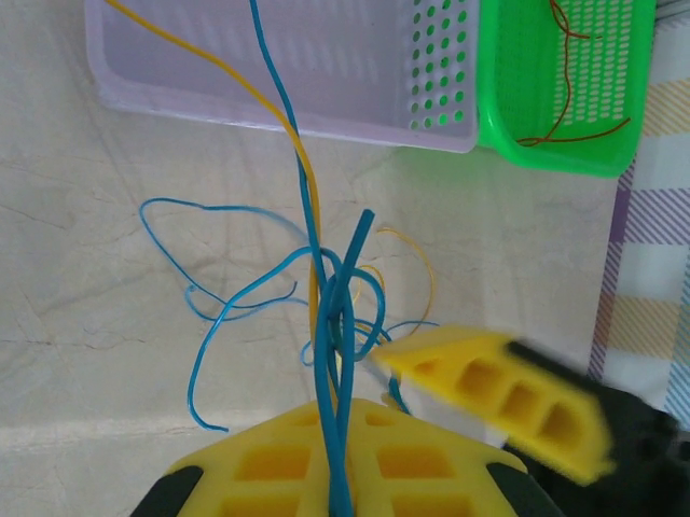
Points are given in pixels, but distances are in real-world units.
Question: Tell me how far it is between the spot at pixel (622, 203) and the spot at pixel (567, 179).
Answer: 23.3 centimeters

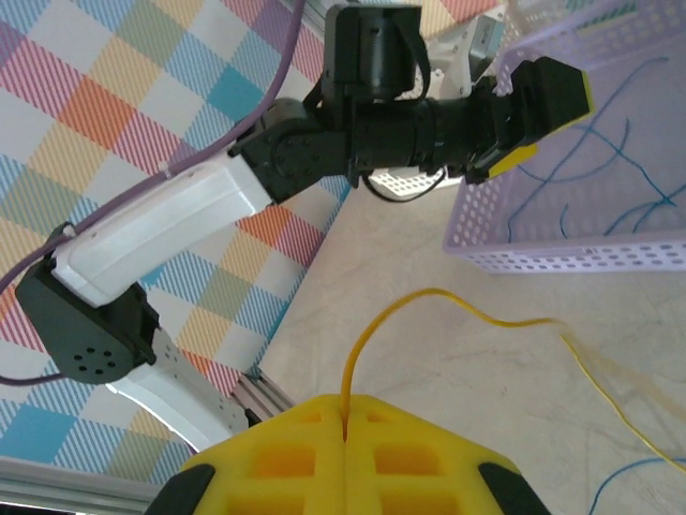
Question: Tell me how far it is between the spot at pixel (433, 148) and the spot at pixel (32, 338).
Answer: 71.3 centimeters

